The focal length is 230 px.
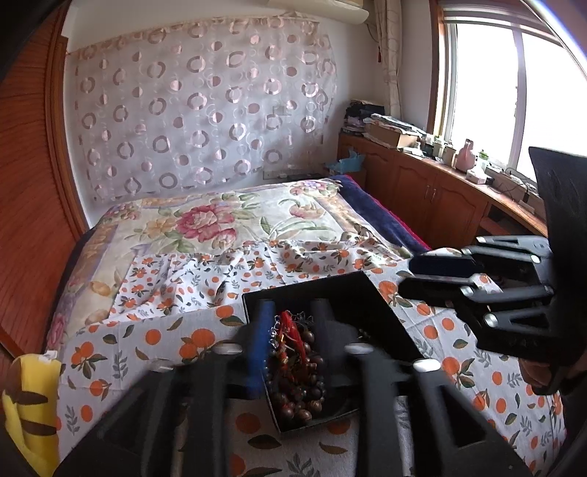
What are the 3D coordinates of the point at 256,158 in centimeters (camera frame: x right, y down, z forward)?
(-31.7, -79.0, 184.0)

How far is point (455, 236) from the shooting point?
113.0cm

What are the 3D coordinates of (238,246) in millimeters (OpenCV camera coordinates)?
(-199, -10, 805)

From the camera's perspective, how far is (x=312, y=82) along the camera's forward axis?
1.555 m

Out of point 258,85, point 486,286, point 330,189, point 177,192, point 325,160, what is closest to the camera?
point 486,286

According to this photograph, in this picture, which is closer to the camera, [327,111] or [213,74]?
[213,74]

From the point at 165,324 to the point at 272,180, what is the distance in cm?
192.2

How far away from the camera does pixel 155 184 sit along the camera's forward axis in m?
1.589

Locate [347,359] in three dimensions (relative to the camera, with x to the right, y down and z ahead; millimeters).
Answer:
(20, 40, 74)

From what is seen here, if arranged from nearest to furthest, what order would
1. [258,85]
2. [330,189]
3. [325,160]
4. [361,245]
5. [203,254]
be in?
[203,254], [361,245], [330,189], [258,85], [325,160]

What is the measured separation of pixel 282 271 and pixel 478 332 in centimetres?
63.4

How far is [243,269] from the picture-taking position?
27.15 inches

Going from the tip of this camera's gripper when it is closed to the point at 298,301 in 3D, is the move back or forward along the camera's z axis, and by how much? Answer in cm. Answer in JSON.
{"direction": "forward", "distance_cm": 9.1}

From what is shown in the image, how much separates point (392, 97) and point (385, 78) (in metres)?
0.205

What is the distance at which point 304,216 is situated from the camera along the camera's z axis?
987 mm

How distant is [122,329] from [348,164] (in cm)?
180.0

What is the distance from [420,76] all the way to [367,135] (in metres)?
0.790

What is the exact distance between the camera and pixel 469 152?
1.046 m

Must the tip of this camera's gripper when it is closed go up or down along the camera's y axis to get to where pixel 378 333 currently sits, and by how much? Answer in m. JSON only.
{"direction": "down", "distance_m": 0.048}

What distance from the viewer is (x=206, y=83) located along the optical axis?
51.09 inches

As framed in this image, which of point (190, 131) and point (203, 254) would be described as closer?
point (203, 254)

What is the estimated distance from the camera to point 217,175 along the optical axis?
1786 mm

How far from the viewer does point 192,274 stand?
1.949 feet

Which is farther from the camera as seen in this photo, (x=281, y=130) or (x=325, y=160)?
(x=325, y=160)

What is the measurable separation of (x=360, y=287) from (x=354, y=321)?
3.9 centimetres

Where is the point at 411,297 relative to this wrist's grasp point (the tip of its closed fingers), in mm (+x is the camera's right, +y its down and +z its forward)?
(80, -3, 5)

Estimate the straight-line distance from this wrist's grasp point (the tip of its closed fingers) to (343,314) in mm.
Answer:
125
